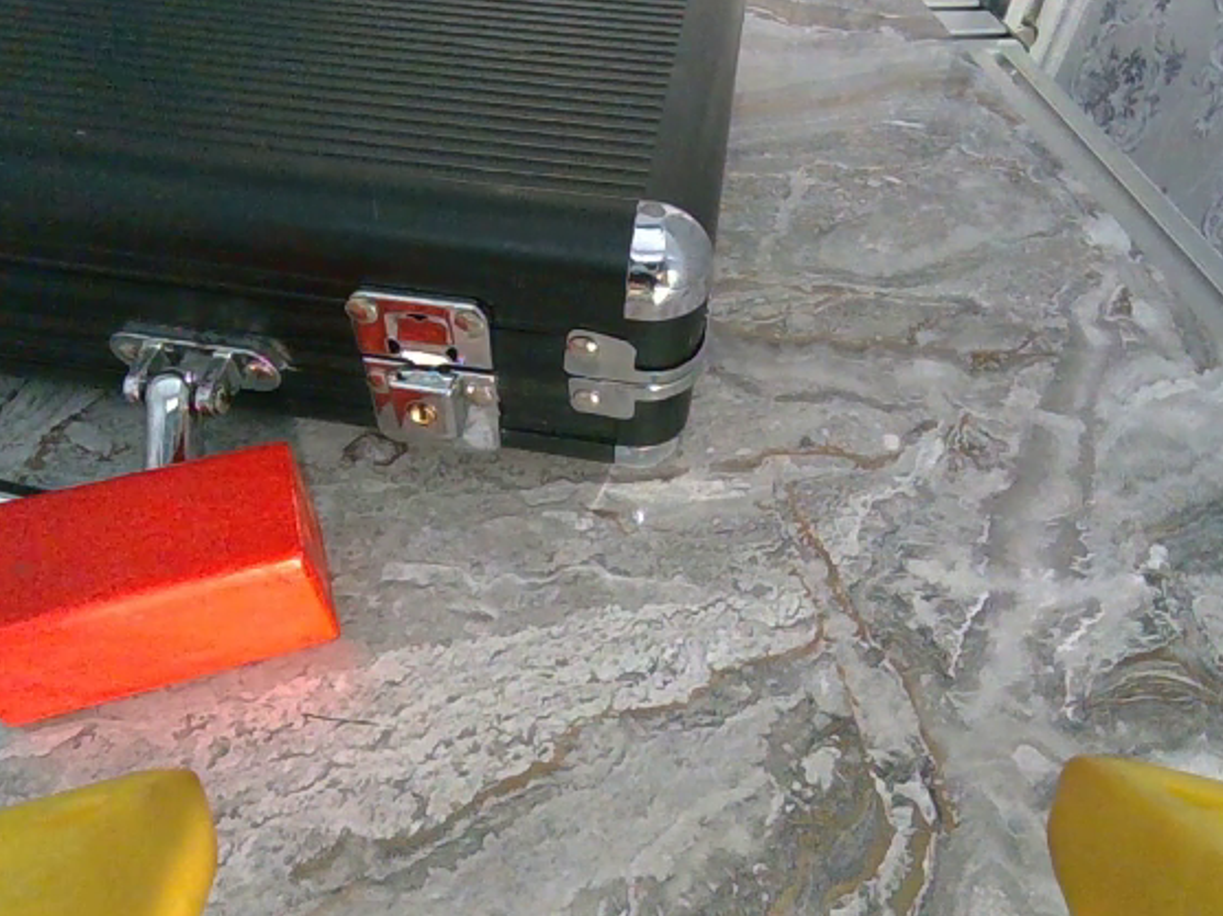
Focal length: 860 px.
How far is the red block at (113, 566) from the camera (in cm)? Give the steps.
Actual span ~ 3.9 cm
Endpoints: (94, 483), (143, 691)
Span in pixels = sqrt((143 - 94)**2 + (691 - 483)**2) = 214 px
Depth = focal length * actual span / span in pixels = 860 * 3.9 / 214 = 15.7 cm
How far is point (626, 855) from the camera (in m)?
0.147
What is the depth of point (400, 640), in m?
0.171
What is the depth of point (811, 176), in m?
0.283
